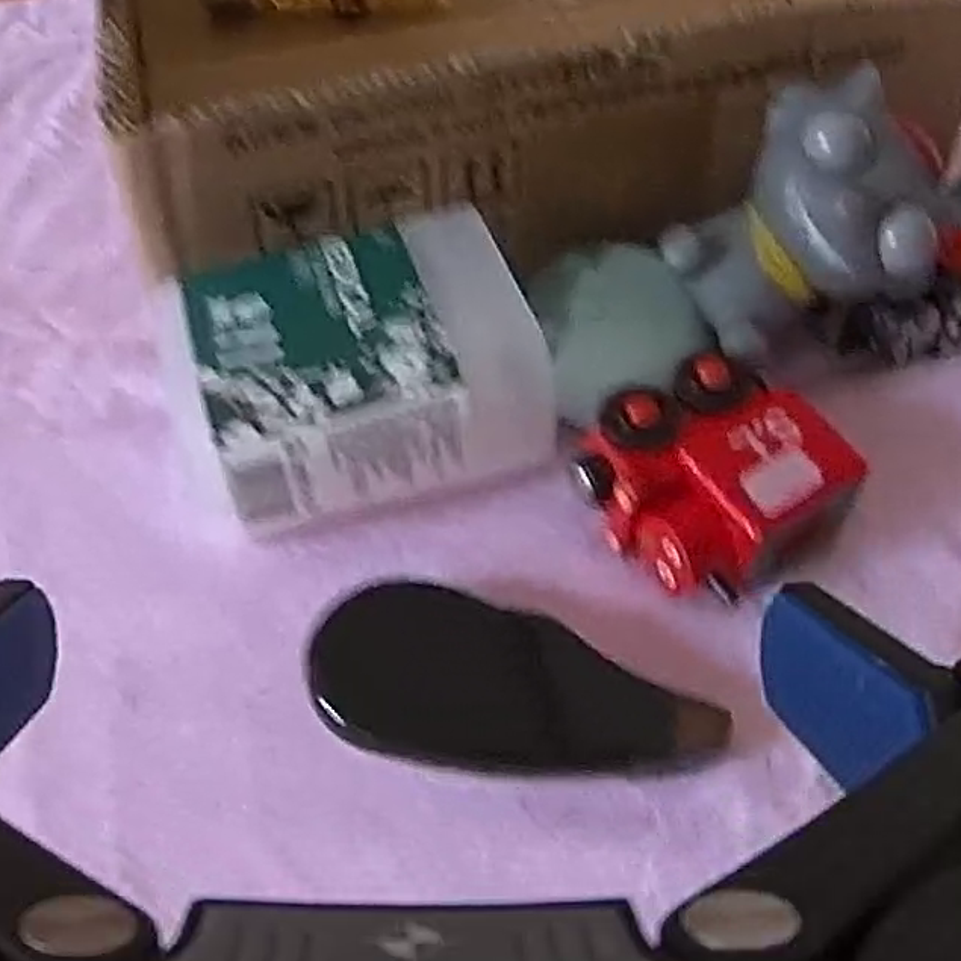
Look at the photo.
**Is the red toy car sitting left or right of the green-white box @ [348, 356] in the photo? Return JSON.**
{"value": "right"}

**one word, left or right: which side of the green-white box @ [348, 356] is the open cardboard box @ [575, 159] on in the picture? Return JSON.**
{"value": "right"}

**If the gripper fingers can only open to 100 mm, is the red toy car narrow enough to fit between them? Return JSON.**
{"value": true}

**Looking at the frame, which way is the green-white box @ [348, 356] from the open cardboard box @ [575, 159], up or down? Return JSON.**
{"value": "down"}

